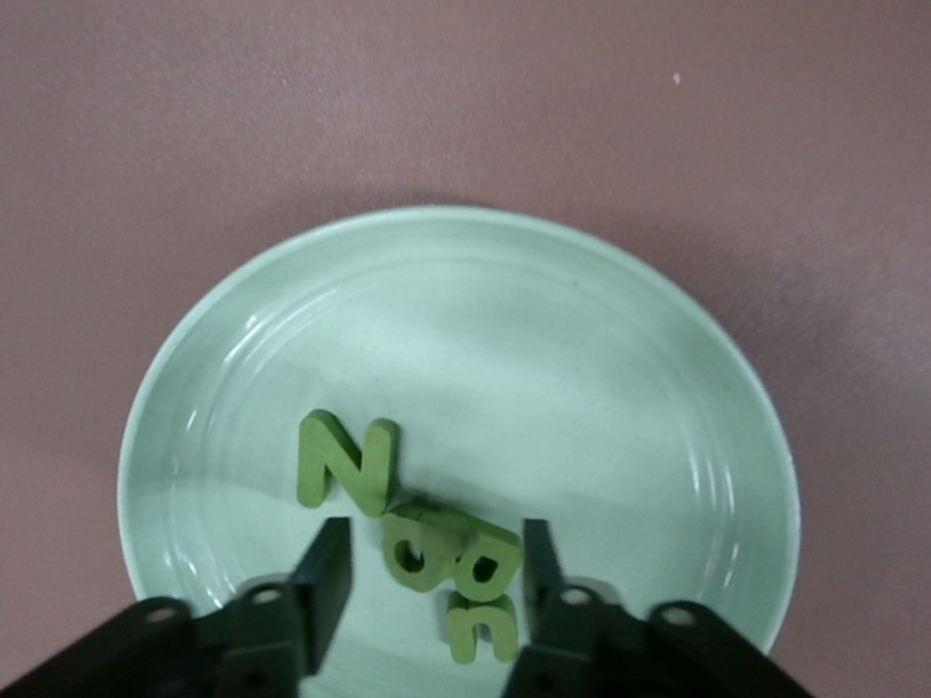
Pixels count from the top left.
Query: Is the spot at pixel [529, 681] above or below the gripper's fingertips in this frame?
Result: Below
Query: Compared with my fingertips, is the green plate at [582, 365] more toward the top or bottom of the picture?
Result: Top
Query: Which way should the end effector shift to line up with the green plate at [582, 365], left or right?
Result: Right
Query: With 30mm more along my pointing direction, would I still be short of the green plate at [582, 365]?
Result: No
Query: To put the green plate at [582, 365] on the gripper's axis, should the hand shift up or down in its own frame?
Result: Up
